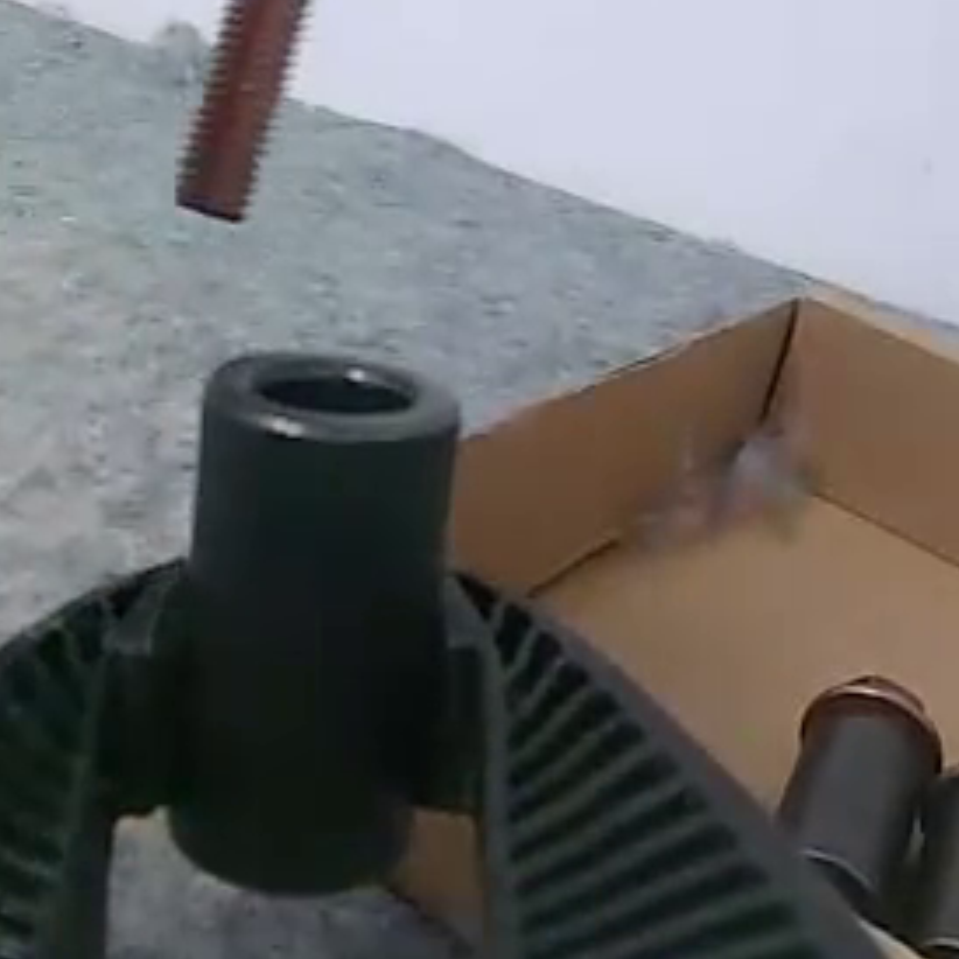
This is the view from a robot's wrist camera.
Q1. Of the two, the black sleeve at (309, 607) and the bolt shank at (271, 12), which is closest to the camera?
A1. black sleeve

